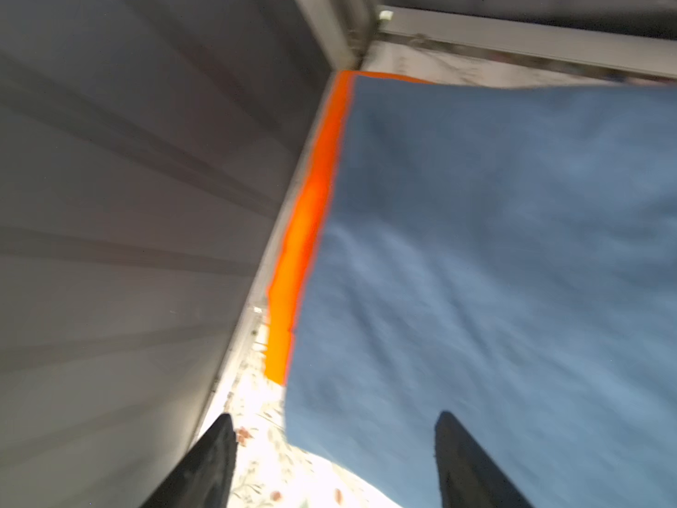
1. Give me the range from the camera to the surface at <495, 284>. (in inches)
6.1 in.
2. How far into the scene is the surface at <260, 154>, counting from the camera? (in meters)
0.256 m.
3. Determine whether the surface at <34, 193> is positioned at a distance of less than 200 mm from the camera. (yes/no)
Yes.
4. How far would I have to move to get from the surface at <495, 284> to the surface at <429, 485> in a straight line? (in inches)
3.9 in.
